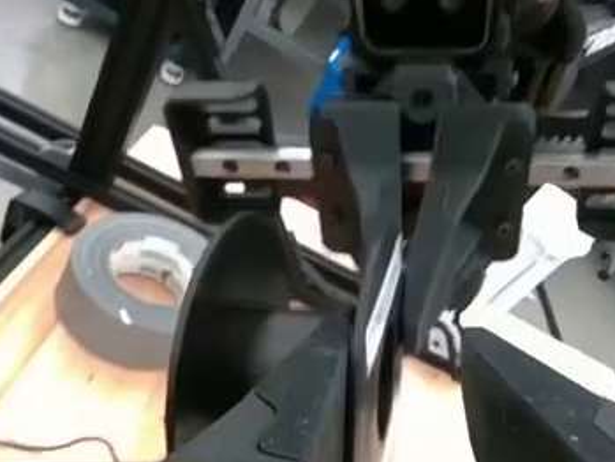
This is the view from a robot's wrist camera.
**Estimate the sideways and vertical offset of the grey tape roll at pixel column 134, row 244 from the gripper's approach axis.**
20.2 centimeters left; 11.2 centimeters down

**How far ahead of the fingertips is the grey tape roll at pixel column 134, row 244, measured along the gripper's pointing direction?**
36.6 centimeters

